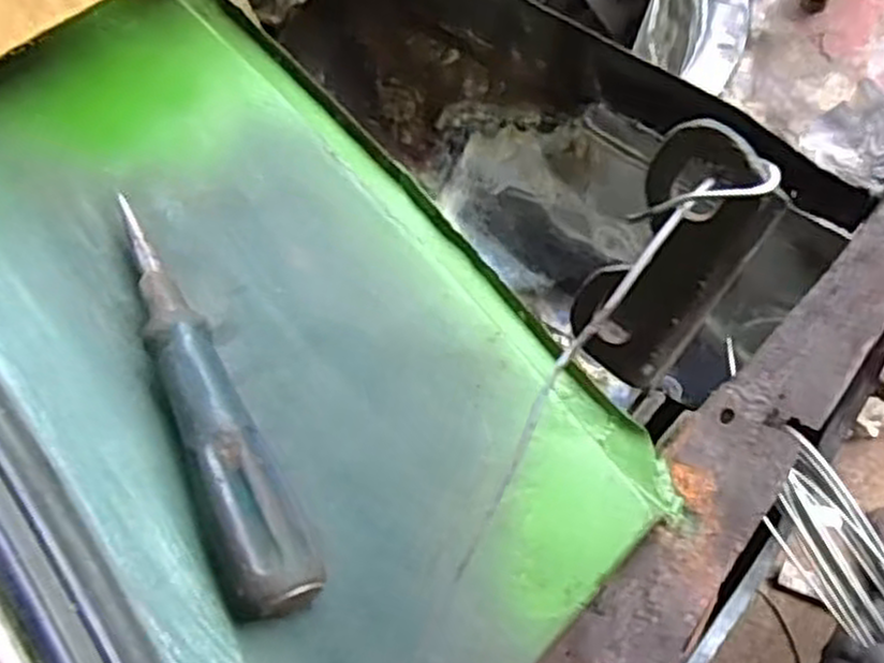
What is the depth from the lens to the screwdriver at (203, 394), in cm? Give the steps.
Opposite edges: (119, 192), (279, 619)
Real size parallel to the image plane ≈ 14.9 cm
Apparent size = √((279 − 119)² + (619 − 192)²) = 456 px
Focal length ≈ 840 px
Depth = focal length × real size ÷ apparent size = 840 × 14.9 ÷ 456 = 27.4 cm
